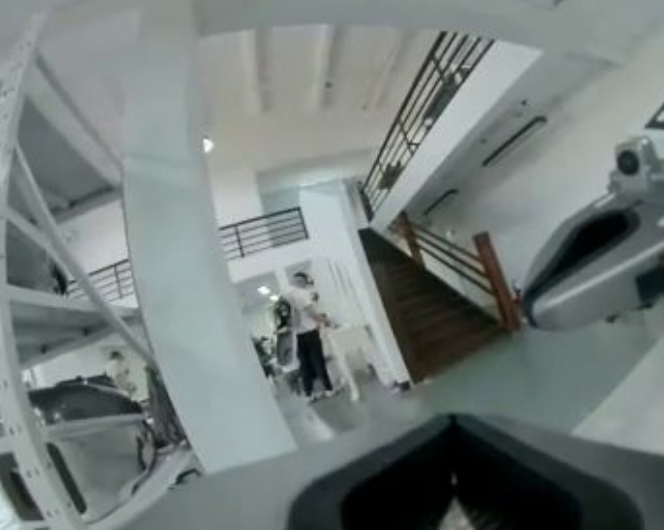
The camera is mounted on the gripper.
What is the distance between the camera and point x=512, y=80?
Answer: 212cm.
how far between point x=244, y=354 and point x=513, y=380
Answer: 217cm.
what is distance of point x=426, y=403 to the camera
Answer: 233cm.
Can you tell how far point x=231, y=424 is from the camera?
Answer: 76cm.
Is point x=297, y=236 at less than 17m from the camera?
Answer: Yep.
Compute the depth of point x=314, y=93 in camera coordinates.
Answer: 665cm.
